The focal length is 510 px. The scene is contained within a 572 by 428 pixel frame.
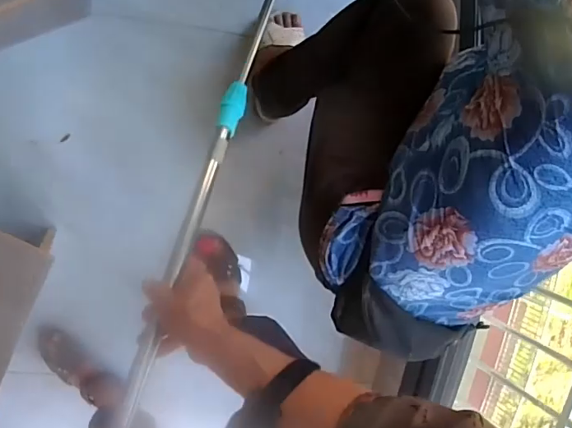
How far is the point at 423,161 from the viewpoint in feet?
2.03

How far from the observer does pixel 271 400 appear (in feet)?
1.34

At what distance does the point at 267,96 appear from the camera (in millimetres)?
980

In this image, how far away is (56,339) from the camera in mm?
959

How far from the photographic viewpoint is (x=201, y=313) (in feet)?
1.49

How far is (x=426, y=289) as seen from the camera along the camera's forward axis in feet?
2.20

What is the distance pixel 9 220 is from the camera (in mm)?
883

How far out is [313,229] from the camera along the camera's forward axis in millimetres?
723

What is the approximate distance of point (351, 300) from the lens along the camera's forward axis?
28.79 inches
